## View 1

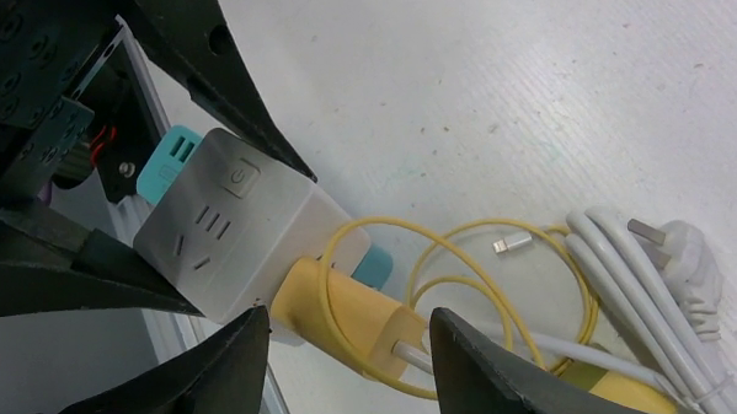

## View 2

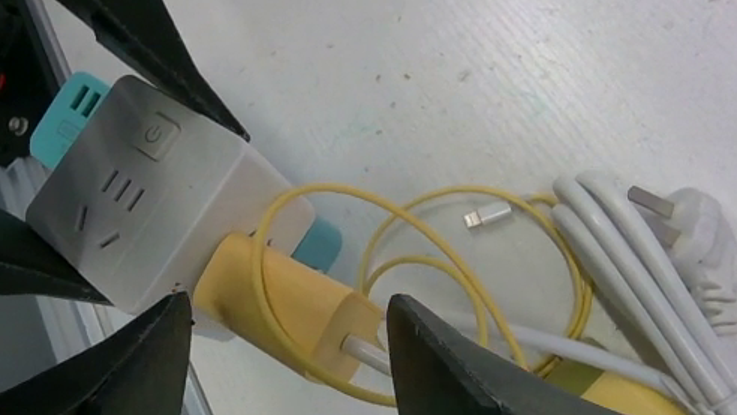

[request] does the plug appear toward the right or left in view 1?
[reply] right
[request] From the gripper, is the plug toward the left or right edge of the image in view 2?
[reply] right
